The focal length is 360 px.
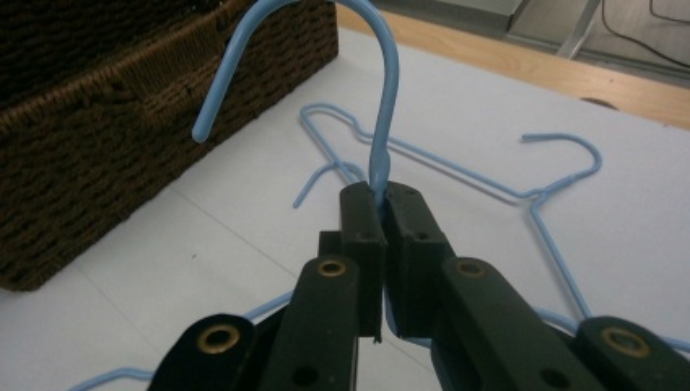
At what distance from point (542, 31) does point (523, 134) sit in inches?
63.98

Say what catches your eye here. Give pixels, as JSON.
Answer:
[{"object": "blue hanger", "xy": [388, 100]}]

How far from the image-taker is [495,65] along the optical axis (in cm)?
41.7

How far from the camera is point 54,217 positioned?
0.25 meters

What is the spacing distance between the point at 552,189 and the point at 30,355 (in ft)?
1.28

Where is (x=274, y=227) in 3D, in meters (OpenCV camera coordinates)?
(-0.055, 0.026, 0.280)

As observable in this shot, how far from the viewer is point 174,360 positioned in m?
0.05

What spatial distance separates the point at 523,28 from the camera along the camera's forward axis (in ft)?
5.33

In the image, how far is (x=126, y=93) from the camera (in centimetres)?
24.1

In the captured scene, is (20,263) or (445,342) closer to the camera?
(445,342)

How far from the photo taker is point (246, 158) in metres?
0.33

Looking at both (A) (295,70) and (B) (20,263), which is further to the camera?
(A) (295,70)

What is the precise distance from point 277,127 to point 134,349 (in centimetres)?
21.8

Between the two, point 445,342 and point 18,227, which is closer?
point 445,342

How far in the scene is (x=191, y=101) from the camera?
288 mm

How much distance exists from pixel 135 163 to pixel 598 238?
356 mm

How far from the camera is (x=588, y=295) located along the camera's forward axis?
23.0 cm

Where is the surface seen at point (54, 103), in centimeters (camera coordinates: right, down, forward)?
(-17.4, -5.5, 21.1)
